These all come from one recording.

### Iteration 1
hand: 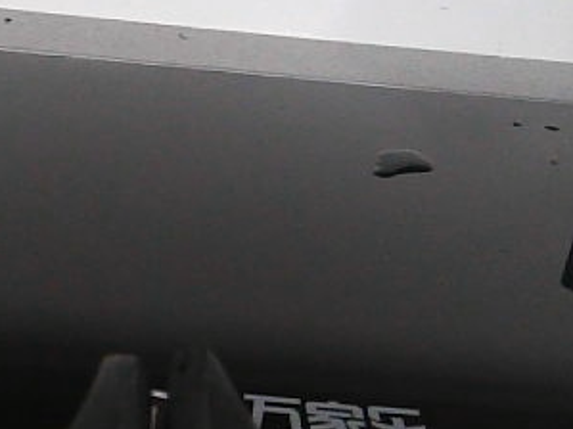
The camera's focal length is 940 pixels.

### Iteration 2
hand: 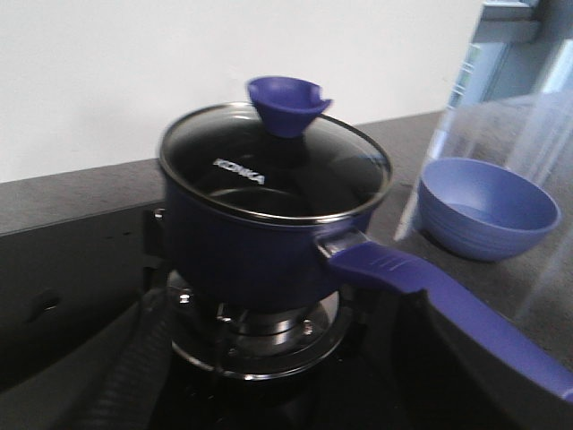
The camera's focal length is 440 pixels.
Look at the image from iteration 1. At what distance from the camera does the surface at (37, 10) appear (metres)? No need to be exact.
About 0.54 metres

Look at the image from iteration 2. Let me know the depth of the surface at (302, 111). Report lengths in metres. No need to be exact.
About 0.28 metres


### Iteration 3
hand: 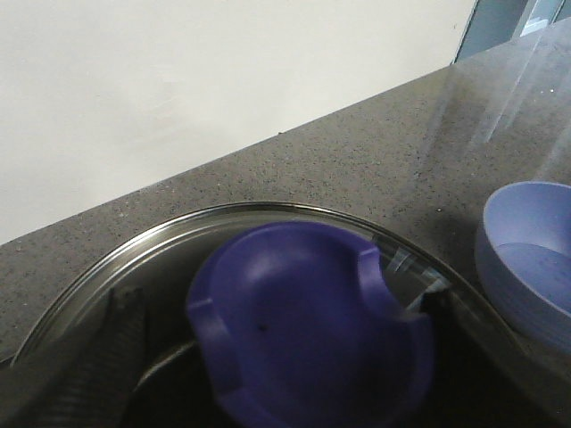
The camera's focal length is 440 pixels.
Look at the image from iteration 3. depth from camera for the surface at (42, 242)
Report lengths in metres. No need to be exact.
About 0.35 metres

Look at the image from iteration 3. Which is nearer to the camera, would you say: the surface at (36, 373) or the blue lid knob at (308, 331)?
The surface at (36, 373)


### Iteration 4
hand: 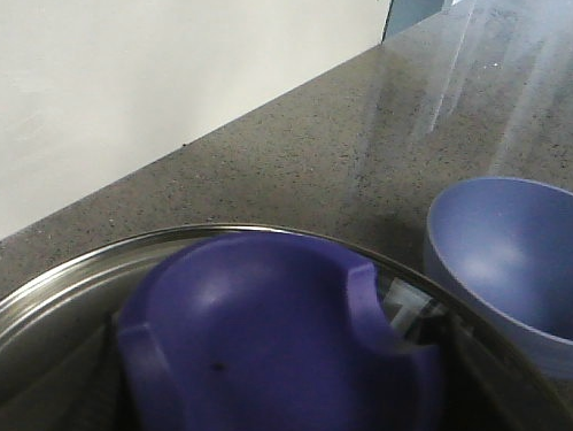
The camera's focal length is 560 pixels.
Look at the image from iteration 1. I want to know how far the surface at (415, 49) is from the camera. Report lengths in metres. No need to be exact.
About 0.58 metres

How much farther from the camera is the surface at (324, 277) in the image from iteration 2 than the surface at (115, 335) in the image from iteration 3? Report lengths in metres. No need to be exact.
0.21 metres

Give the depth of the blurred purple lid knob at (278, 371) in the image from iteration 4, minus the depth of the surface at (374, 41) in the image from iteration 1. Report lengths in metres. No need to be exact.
-0.46 metres

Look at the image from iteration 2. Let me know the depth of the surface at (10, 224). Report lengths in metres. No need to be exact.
About 0.43 metres

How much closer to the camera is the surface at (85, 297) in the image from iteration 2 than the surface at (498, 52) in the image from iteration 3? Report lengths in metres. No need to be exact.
0.40 metres

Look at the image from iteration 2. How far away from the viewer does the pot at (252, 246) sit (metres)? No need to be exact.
About 0.27 metres

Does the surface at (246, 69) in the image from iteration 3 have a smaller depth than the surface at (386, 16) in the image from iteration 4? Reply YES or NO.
YES

